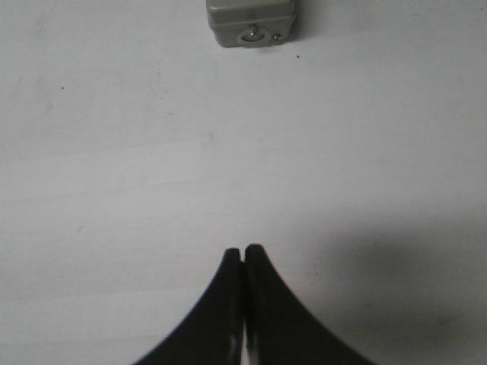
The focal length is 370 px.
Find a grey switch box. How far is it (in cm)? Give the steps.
Position in the image: (247, 23)
Edge pixels: (209, 23), (292, 23)
Size in pixels = 292 - 209 = 83 px
Actual size ~ 5.7 cm
Depth = focal length * actual size / size in pixels = 370 * 5.7 / 83 = 25.4 cm
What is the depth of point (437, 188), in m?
0.266
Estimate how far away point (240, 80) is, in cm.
28.9
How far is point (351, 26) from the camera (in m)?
0.290
